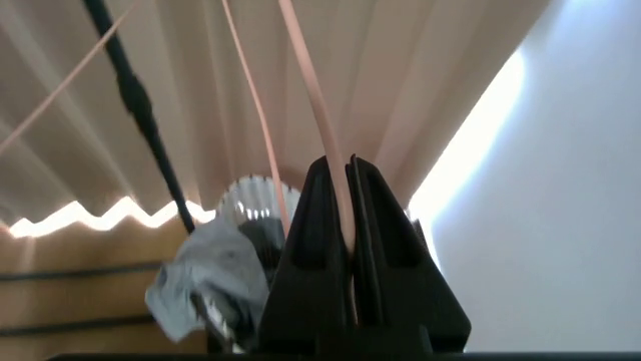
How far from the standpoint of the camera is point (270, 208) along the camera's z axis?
840 mm

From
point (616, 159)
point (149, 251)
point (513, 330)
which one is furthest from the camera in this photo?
point (149, 251)

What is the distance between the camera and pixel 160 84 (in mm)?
733

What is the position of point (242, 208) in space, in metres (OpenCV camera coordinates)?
(-0.193, 0.064, 0.810)

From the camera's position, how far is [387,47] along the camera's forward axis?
0.77 metres

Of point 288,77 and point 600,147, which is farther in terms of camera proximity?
point 288,77

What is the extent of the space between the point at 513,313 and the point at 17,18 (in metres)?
1.18

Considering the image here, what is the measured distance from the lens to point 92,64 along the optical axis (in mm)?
657

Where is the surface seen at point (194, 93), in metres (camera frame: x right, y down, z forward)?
(-0.300, -0.212, 0.775)

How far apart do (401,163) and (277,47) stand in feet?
1.89

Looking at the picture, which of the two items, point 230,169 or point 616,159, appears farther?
point 230,169

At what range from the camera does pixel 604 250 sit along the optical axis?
595mm

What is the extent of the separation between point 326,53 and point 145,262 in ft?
2.63

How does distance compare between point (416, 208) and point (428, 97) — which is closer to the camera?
point (428, 97)

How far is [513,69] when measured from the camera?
0.76 metres

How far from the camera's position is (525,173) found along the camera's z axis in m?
0.75

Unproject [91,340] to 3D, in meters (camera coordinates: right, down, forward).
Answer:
(-0.615, 0.424, 0.862)

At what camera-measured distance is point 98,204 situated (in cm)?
102.6

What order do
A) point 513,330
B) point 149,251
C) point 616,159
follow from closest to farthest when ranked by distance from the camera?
point 616,159 < point 513,330 < point 149,251

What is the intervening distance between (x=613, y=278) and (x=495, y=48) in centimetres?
50.4

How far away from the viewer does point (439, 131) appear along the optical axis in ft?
3.04

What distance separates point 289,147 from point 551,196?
681 millimetres

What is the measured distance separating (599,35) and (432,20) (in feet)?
1.01
